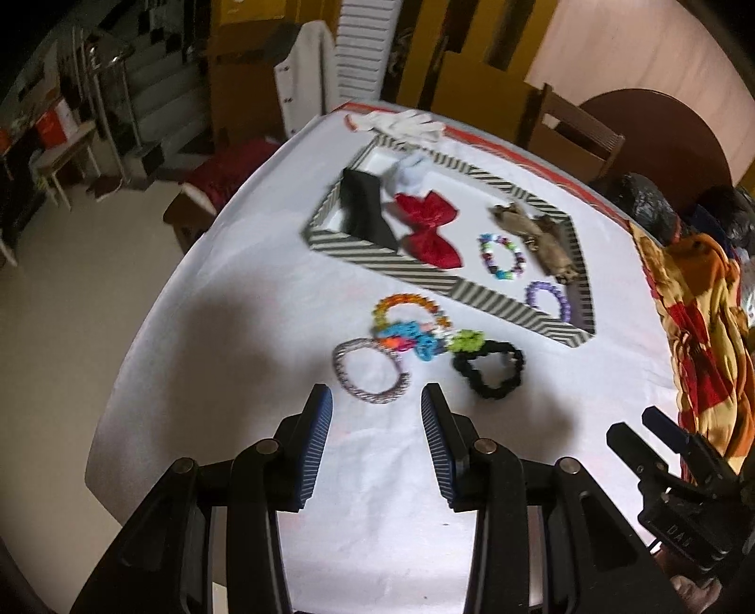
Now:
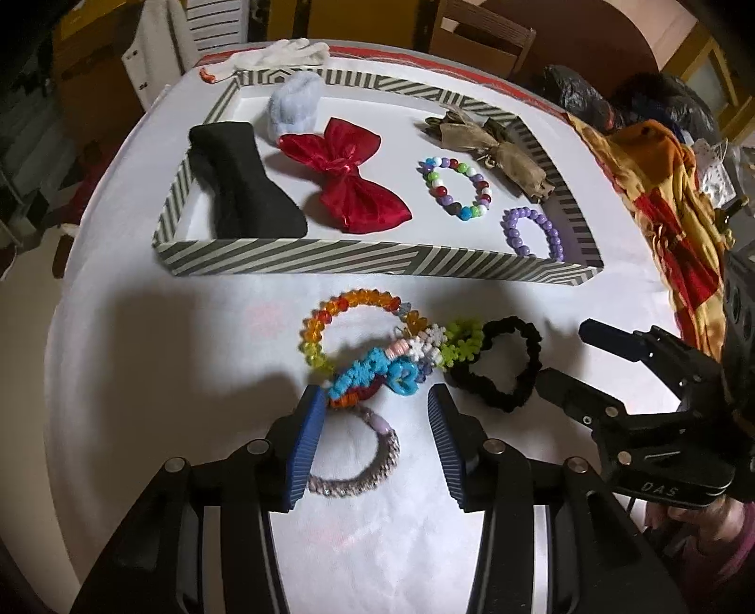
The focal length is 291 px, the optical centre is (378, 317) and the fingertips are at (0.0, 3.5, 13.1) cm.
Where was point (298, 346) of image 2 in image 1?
[372, 312]
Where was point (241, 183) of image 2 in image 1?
[367, 212]
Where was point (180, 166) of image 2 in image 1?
[333, 188]
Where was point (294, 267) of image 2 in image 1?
[384, 269]
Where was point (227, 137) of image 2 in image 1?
[364, 182]
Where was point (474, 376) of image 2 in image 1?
[470, 367]
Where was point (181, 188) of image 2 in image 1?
[331, 200]
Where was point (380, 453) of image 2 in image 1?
[396, 385]
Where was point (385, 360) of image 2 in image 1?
[418, 330]
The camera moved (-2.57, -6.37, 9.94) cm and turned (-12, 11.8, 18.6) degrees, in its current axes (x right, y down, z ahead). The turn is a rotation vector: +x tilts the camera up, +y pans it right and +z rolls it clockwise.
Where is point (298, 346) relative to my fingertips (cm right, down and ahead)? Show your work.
Match in image 1: (372, 312)
Lens distortion: small
Without the rotation = (372, 312) rotated by (12, -11.8, -18.6) degrees = (299, 262)
Shift in y = 262 - 346 = -84 px
Pixels from centre = 262 - 317 = -55 px
Depth = (focal length × move down - pixels from centre × move ahead) / shift = (291 × (-6.37) - (-55) × 9.94) / (-84) = (-1853.67 - (-546.7)) / (-84) = -1306.97 / (-84) = 15.6 cm
Right of the camera ≈ -4.4 cm
Down from the camera ≈ 1.6 cm
From the fingertips = (right, down, depth) - fingertips = (-4.4, 1.6, 15.6) - (0.0, 3.5, 13.1) = (-4.4, -1.9, 2.5) cm
Between the fingers? no
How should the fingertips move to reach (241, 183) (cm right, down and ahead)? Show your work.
Match in image 1: (367, 212)
Lens distortion: too large to triangulate
Estimated depth ≈ 13.8 cm
Right of the camera ≈ -7.7 cm
Down from the camera ≈ -7.6 cm
From the fingertips = (right, down, depth) - fingertips = (-7.7, -7.6, 13.8) - (0.0, 3.5, 13.1) = (-7.7, -11.1, 0.7) cm
Between the fingers? no
